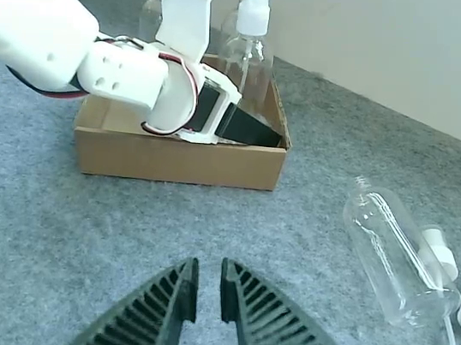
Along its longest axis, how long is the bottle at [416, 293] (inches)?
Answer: I'd guess 4.6 inches.
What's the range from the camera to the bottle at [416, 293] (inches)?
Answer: It's roughly 9.9 inches from the lens.
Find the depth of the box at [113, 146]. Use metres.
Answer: Looks like 0.271 metres.
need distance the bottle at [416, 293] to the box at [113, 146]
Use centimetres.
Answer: Best guess: 22.6 centimetres.
